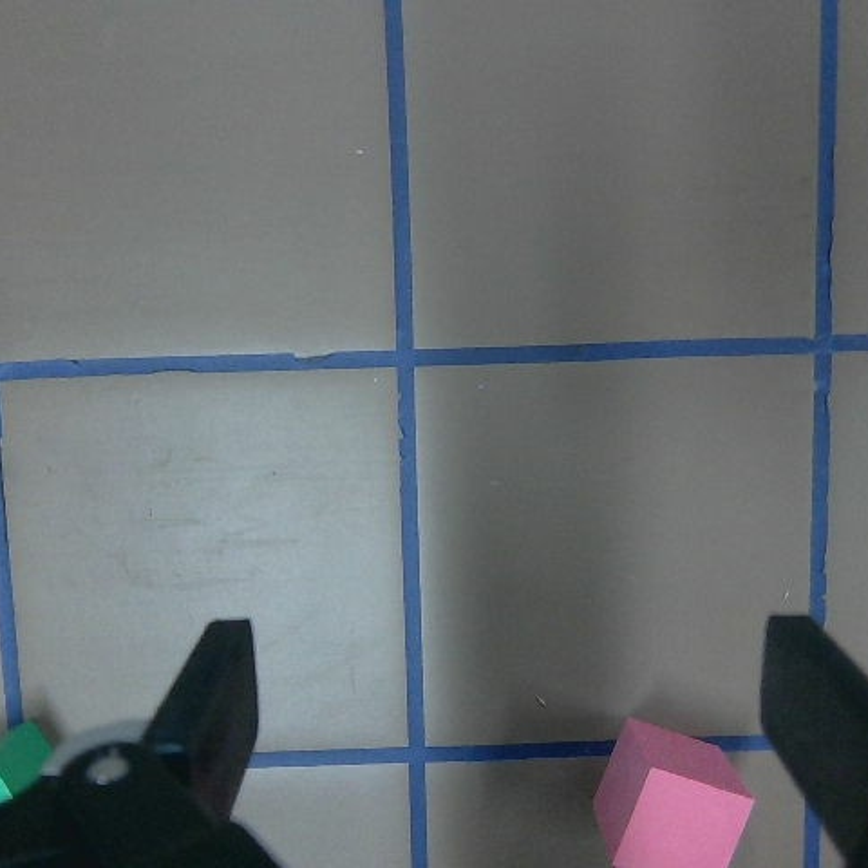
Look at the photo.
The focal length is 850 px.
With the camera turned upside down around its lens axis, which side of the green cube at [0, 767] would the pink cube at [671, 803] be on, left or right? Left.
Exchanging the green cube at [0, 767] with the pink cube at [671, 803], does the pink cube at [671, 803] travel toward the image's right or left side? Left.
